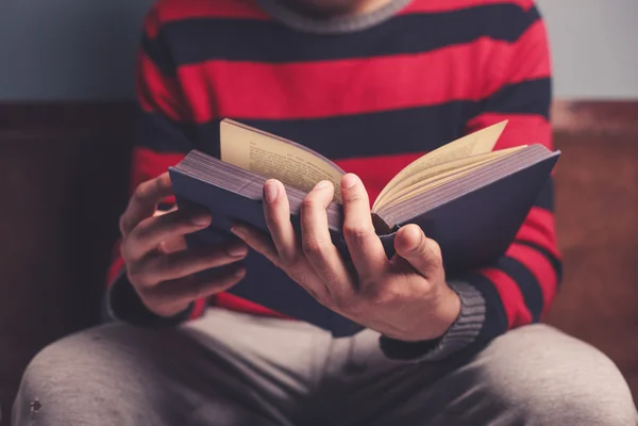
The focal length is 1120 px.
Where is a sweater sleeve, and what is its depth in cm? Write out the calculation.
Position in the image: (151, 160)
Endpoints: (138, 323), (157, 10)
Size in the image = sqrt((157 - 138)^2 + (323 - 10)^2) = 314 px
Actual size: about 32.5 cm
Depth = focal length * actual size / size in the image = 1120 * 32.5 / 314 = 115.9 cm
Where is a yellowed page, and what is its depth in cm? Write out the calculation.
Position in the image: (439, 171)
Endpoints: (375, 201), (524, 146)
Size in the image = sqrt((524 - 375)^2 + (201 - 146)^2) = 159 px
Actual size: about 12.0 cm
Depth = focal length * actual size / size in the image = 1120 * 12.0 / 159 = 84.5 cm
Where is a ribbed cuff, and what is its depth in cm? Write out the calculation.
Position in the image: (450, 338)
Endpoints: (397, 360), (484, 305)
Size in the image = sqrt((484 - 397)^2 + (360 - 305)^2) = 103 px
Actual size: about 8.9 cm
Depth = focal length * actual size / size in the image = 1120 * 8.9 / 103 = 96.8 cm
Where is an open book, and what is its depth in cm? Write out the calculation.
Position in the image: (419, 196)
Endpoints: (177, 199), (540, 190)
Size in the image = sqrt((540 - 177)^2 + (199 - 190)^2) = 363 px
Actual size: about 27.4 cm
Depth = focal length * actual size / size in the image = 1120 * 27.4 / 363 = 84.5 cm
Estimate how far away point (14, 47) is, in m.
1.305
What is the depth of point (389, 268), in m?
0.870
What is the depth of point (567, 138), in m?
1.297
